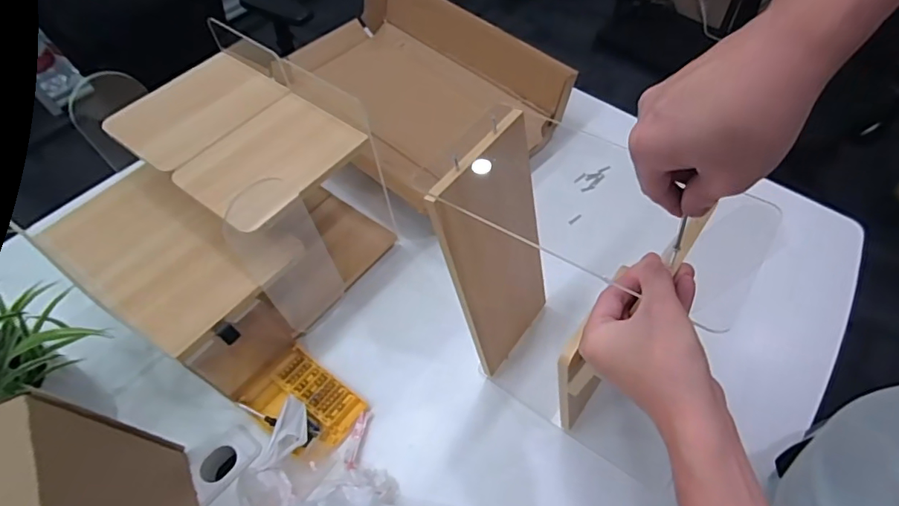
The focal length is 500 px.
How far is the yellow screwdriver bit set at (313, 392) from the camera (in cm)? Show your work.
Edge pixels: (266, 373), (346, 440)
Actual size ≈ 14.5 cm
Size in pixels = √((346 − 266)² + (440 − 373)²) = 104 px
Distance from the camera = focal length × actual size / size in pixels = 500 × 14.5 / 104 = 69.7 cm
